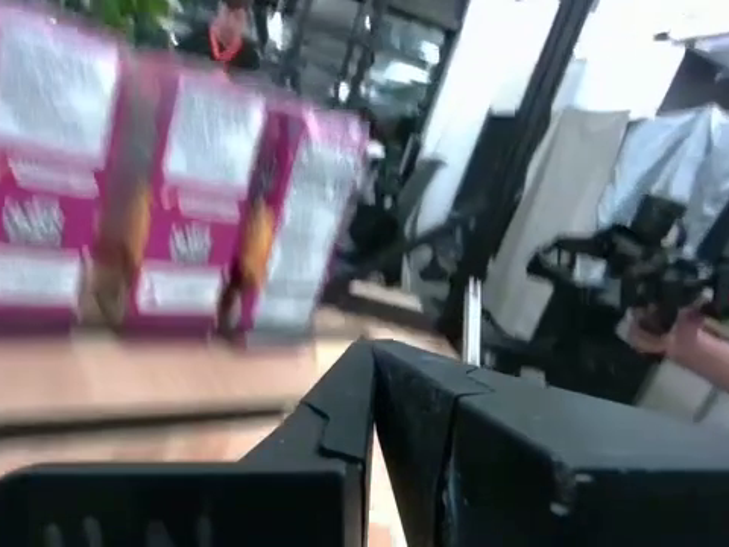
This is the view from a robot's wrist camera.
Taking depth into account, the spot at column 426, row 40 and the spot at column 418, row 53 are 0.11m apart.
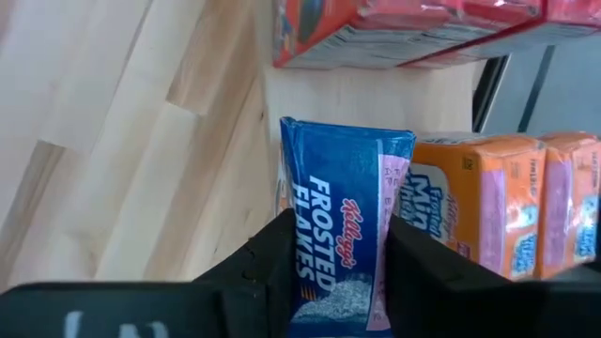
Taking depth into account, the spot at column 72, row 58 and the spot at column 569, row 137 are 0.38m apart.
